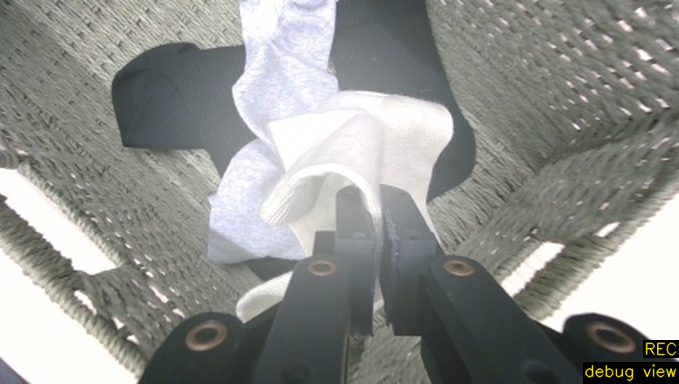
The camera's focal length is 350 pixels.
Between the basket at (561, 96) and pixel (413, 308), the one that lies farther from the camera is the basket at (561, 96).
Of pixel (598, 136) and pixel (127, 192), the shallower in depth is pixel (598, 136).
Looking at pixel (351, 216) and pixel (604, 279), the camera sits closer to pixel (351, 216).
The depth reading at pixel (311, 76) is 23 centimeters.
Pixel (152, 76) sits 24 centimeters from the camera.
